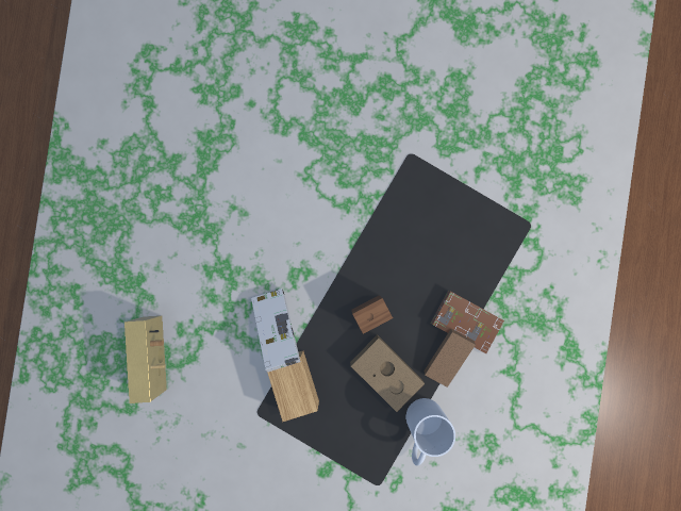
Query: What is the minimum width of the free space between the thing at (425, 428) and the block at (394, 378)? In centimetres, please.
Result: 2
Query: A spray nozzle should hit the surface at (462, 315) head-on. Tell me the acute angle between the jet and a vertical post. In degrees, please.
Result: 0
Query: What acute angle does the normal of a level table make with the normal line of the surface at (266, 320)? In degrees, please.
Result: 27
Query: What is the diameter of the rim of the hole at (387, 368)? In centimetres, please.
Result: 3
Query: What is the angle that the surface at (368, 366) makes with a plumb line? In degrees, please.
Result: 90
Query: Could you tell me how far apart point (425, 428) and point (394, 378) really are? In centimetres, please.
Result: 13
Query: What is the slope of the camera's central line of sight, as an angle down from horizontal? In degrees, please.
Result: 89
